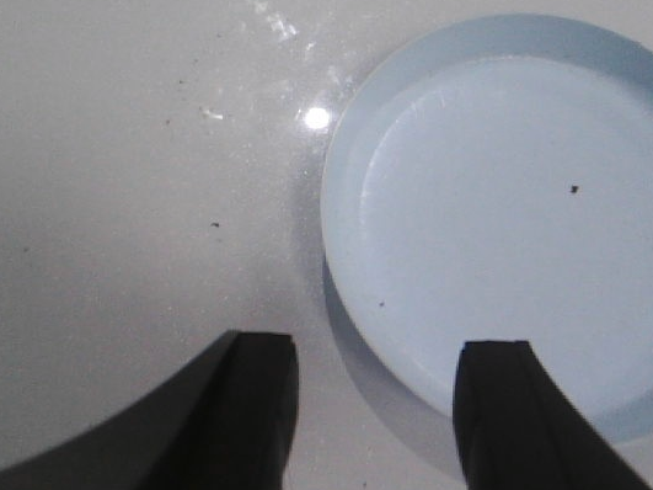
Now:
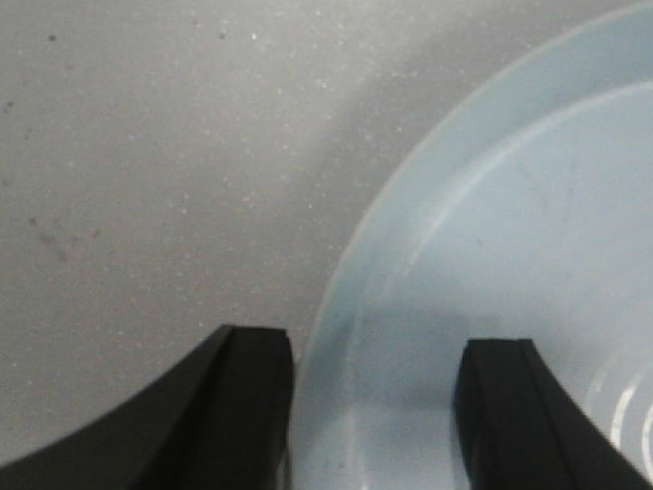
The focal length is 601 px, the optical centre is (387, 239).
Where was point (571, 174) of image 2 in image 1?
[455, 97]
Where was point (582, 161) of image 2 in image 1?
[460, 92]
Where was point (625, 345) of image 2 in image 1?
[483, 169]
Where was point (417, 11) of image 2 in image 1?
[384, 35]
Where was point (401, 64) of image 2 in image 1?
[377, 55]
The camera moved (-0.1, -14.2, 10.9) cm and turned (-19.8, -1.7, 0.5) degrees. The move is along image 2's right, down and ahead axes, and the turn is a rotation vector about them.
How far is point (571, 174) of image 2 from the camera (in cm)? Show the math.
Same point in image 1: (455, 97)
Lens distortion: small
Without the rotation = (455, 97) rotated by (19.8, 1.7, -0.5) degrees = (483, -155)
Shift in y = -155 - 174 = -329 px
Pixels from centre = -155 - 239 = -394 px
Depth = (focal length × move down - pixels from centre × move ahead) / shift = (601 × (-14.2) - (-394) × 10.9) / (-329) = (-8534.2 - (-4294.6)) / (-329) = -4239.6 / (-329) = 12.9 cm
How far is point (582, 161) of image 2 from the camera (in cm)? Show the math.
Same point in image 1: (460, 92)
Lens distortion: small
Without the rotation = (460, 92) rotated by (19.8, 1.7, -0.5) degrees = (490, -162)
Shift in y = -162 - 161 = -323 px
Pixels from centre = -162 - 239 = -401 px
Depth = (focal length × move down - pixels from centre × move ahead) / shift = (601 × (-14.2) - (-401) × 10.9) / (-323) = (-8534.2 - (-4370.9)) / (-323) = -4163.3 / (-323) = 12.9 cm
